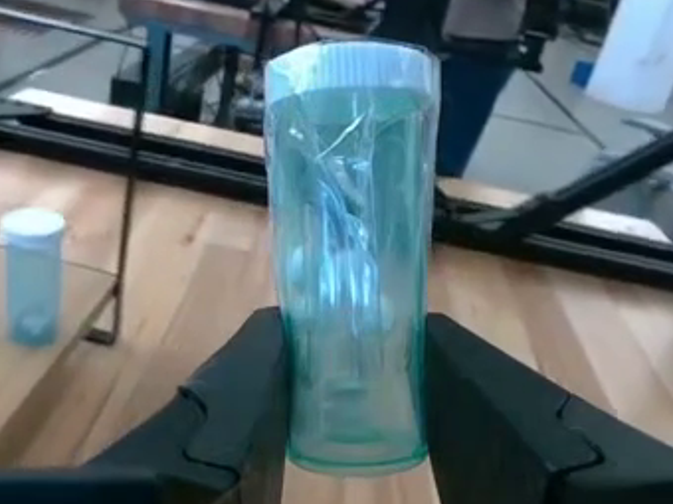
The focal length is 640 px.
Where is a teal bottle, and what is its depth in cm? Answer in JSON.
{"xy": [351, 89], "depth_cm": 9.6}
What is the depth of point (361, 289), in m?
0.096
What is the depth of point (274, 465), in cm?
7.7
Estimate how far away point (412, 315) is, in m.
0.099
